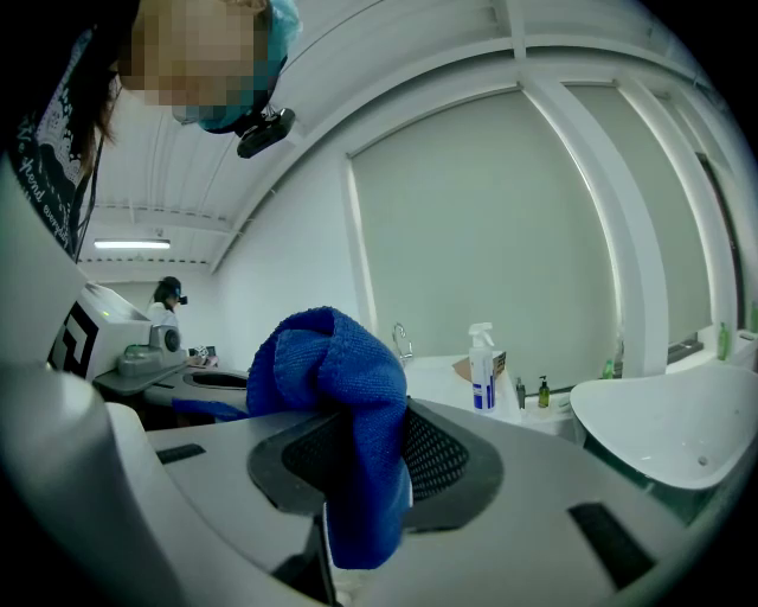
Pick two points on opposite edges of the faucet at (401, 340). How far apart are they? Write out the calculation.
Real span ~ 20.8 cm
Opposite edges: (396, 324), (408, 359)
Span in pixels = sqrt((408 - 396)**2 + (359 - 324)**2) = 37 px
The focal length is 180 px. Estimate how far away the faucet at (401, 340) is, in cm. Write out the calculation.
Depth = focal length * real span / span in pixels = 180 * 20.8 / 37 = 101.2 cm
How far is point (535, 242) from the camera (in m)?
0.80
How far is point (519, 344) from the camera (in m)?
0.88
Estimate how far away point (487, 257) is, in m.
0.95
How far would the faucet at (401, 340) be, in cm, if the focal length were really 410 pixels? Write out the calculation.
Depth = focal length * real span / span in pixels = 410 * 20.8 / 37 = 230.5 cm
